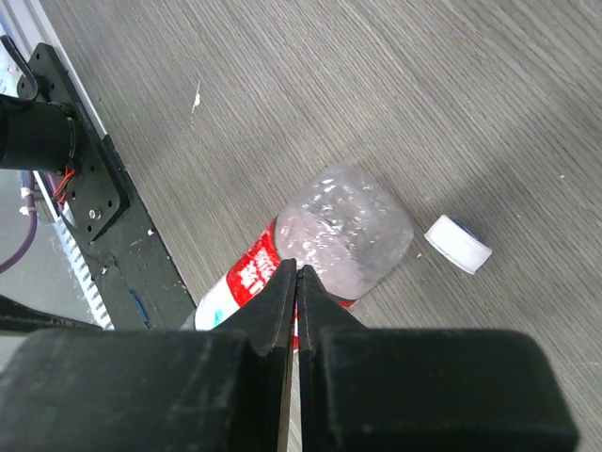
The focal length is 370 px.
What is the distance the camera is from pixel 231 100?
26.3 centimetres

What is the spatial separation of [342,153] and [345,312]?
14.9 cm

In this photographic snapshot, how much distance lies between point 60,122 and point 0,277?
0.811ft

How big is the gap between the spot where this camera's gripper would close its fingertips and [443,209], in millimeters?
98

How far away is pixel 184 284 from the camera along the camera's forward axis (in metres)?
0.301

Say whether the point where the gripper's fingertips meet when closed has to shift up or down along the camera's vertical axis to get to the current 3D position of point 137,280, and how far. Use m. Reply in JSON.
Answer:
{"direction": "down", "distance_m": 0.031}

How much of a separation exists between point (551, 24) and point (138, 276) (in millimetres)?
335

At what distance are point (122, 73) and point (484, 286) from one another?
327mm

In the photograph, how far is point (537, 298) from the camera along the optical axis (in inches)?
7.14

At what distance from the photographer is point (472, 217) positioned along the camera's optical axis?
0.633 ft

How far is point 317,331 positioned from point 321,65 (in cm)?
19.3

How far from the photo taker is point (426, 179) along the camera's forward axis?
203 mm

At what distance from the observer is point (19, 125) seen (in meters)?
0.296

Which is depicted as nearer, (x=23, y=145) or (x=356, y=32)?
(x=356, y=32)

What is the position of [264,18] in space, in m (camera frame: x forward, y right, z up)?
(0.245, -0.025, 0.139)

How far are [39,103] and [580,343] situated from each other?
1.391ft

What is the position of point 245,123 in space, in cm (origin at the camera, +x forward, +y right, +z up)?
(25.9, -4.0, 7.2)

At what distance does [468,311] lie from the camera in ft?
0.647

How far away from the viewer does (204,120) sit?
277mm

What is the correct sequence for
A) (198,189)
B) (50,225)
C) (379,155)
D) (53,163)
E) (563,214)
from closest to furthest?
(563,214) < (379,155) < (198,189) < (53,163) < (50,225)

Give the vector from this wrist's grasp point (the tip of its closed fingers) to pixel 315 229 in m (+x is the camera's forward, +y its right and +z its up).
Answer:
(0.033, 0.009, 0.016)

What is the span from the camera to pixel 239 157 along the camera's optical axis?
0.264 meters

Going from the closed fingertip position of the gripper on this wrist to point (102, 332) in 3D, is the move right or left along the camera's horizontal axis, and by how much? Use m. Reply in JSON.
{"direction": "left", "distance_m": 0.016}

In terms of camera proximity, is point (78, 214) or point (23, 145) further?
point (78, 214)

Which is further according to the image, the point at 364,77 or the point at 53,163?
the point at 53,163

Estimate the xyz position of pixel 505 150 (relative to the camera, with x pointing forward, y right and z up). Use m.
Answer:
(0.183, 0.102, 0.038)

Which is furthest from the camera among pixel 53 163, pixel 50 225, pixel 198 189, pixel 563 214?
pixel 50 225
